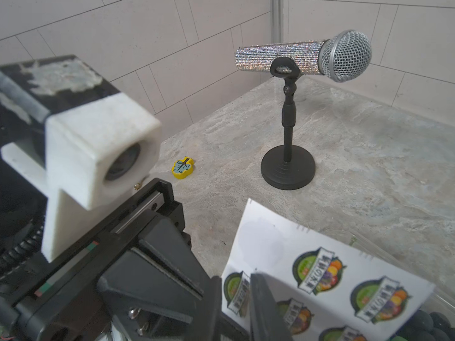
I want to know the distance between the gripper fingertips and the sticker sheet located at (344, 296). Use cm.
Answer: 4.3 centimeters
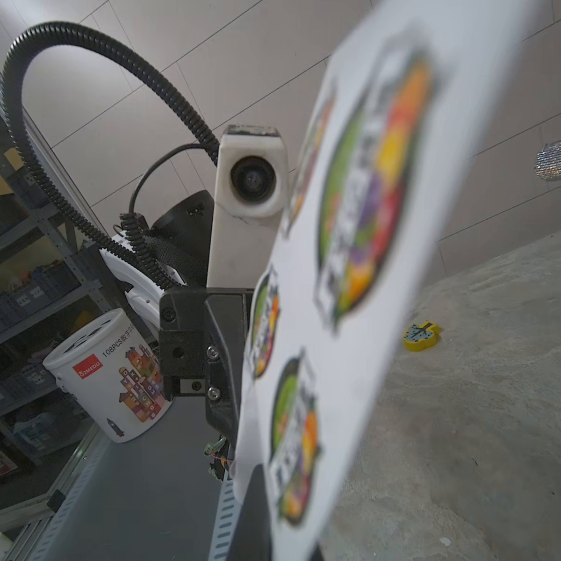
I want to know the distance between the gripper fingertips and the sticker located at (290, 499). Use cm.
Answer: 3.6 centimeters
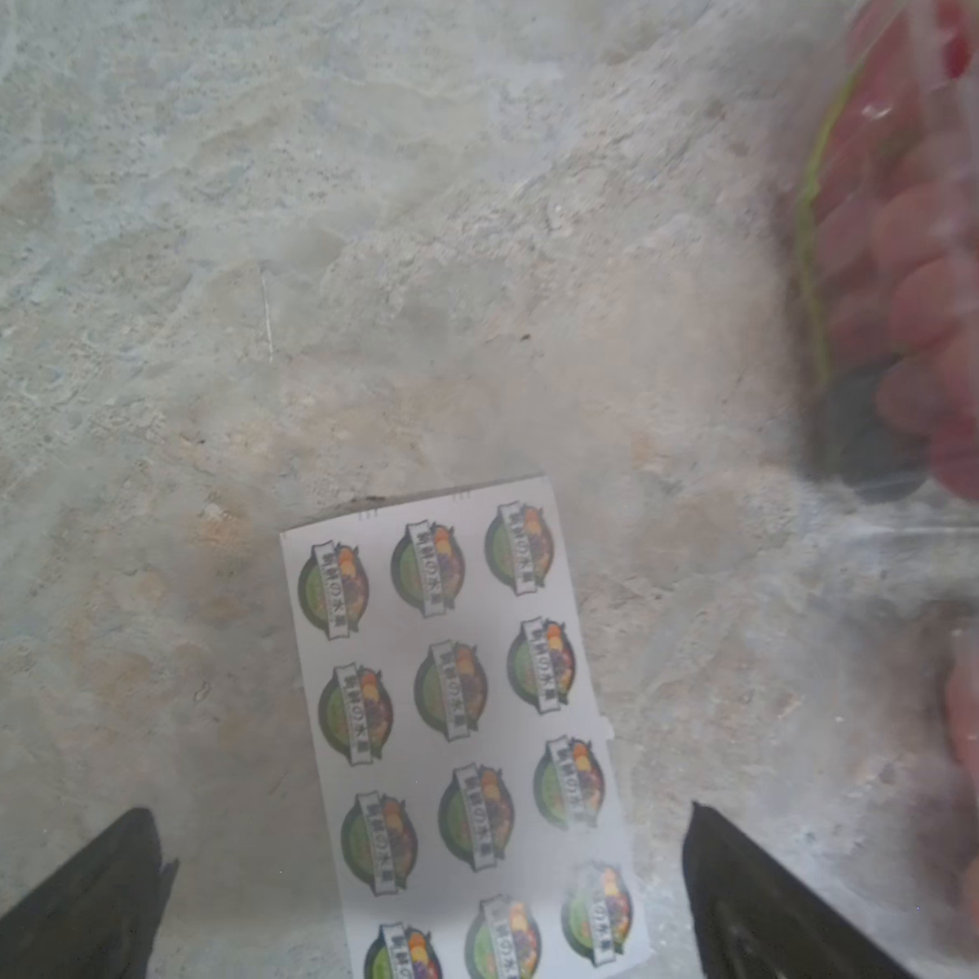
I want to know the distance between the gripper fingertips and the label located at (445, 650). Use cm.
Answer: 4.9 centimeters
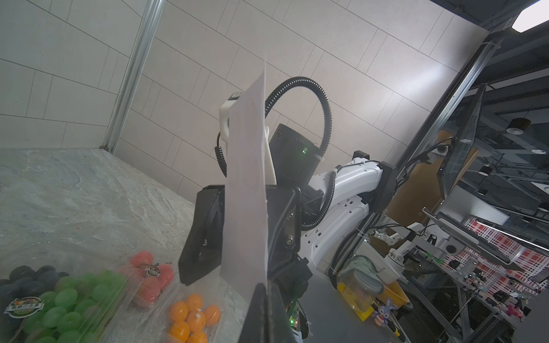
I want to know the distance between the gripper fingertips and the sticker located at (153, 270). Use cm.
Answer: 33.7 centimeters
